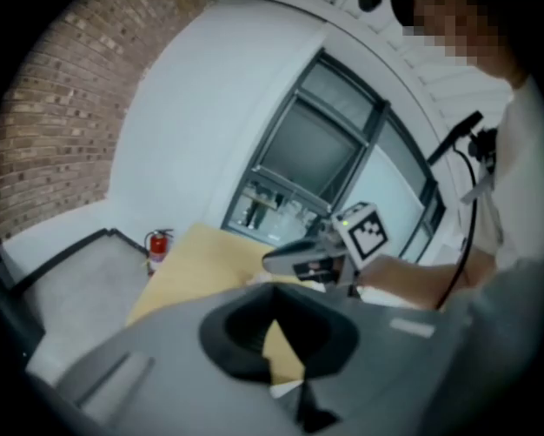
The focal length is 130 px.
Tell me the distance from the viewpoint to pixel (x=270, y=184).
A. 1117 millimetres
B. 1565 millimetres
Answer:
A
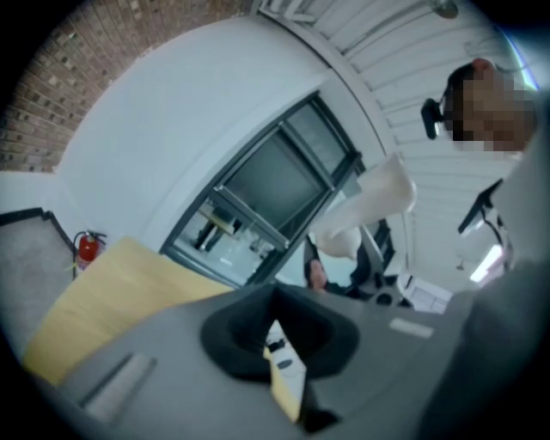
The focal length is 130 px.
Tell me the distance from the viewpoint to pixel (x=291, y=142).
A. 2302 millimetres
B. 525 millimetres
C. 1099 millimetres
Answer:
C
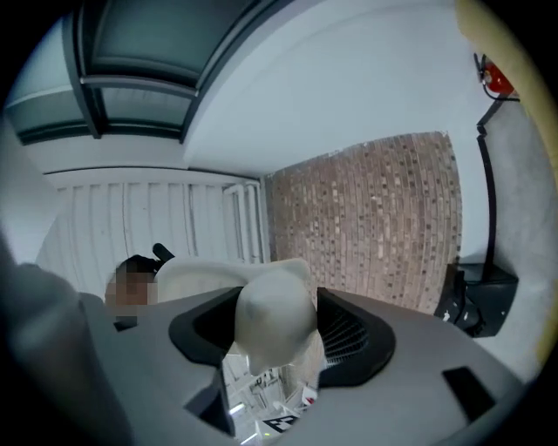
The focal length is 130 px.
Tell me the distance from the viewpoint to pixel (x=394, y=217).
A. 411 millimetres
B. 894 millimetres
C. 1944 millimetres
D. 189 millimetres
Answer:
B
